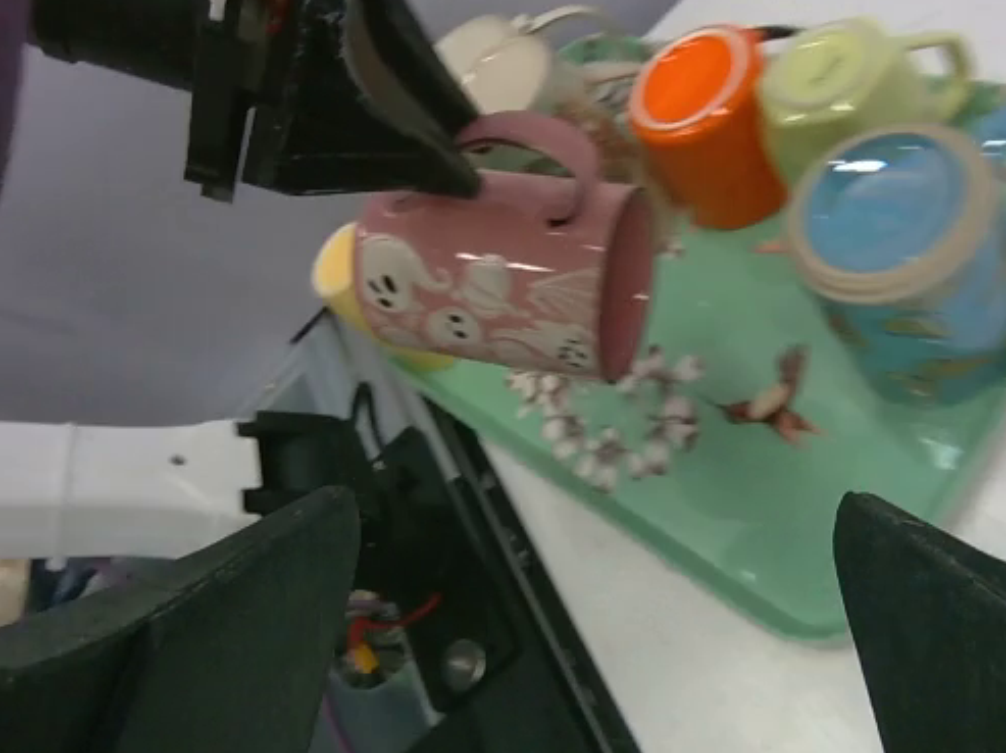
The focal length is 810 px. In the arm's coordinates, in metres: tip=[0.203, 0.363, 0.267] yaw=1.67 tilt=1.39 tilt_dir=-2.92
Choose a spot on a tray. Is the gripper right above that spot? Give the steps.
Tray: at (731, 498)
Where the gripper would land: (923, 691)
Gap right in the image ≈ -0.080 m
Gap up in the image ≈ 0.103 m
Image right, in the arm's axes = (cos(yaw), sin(yaw)) = (cos(1.67), sin(1.67)) = (-0.099, 0.995)
Image up, in the arm's axes = (-sin(yaw), cos(yaw)) = (-0.995, -0.099)
Move = gap right * image right + gap up * image up = -0.080 * (-0.099, 0.995) + 0.103 * (-0.995, -0.099) = (-0.095, -0.090) m
Goal = tip + move = (0.203, 0.363) + (-0.095, -0.090) = (0.108, 0.273) m
Length of the move = sqrt((-0.095)^2 + (-0.090)^2) = 0.131 m
Lined up (within 0.02 m)? 0.131 >= 0.02, so no
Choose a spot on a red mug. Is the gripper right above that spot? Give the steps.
Red mug: at (527, 274)
Where the gripper would land: (923, 691)
Gap right in the image ≈ -0.086 m
Gap up in the image ≈ 0.140 m
Image right, in the arm's axes = (cos(yaw), sin(yaw)) = (cos(1.67), sin(1.67)) = (-0.099, 0.995)
Image up, in the arm's axes = (-sin(yaw), cos(yaw)) = (-0.995, -0.099)
Move = gap right * image right + gap up * image up = -0.086 * (-0.099, 0.995) + 0.140 * (-0.995, -0.099) = (-0.131, -0.099) m
Goal = tip + move = (0.203, 0.363) + (-0.131, -0.099) = (0.072, 0.264) m
Length of the move = sqrt((-0.131)^2 + (-0.099)^2) = 0.164 m
Lined up (within 0.02 m)? 0.164 >= 0.02, so no
